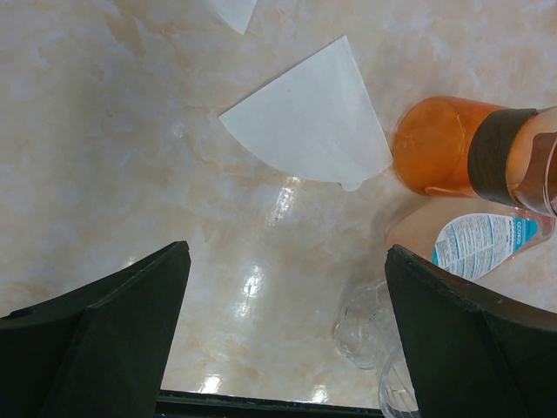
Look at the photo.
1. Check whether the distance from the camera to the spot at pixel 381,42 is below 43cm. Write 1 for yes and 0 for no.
1
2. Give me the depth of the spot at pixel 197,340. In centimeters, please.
28.3cm
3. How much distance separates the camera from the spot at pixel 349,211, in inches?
11.9in
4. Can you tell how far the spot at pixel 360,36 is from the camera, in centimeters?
26.7cm
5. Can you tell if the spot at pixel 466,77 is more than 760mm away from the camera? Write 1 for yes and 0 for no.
0
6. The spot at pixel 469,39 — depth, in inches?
11.9in
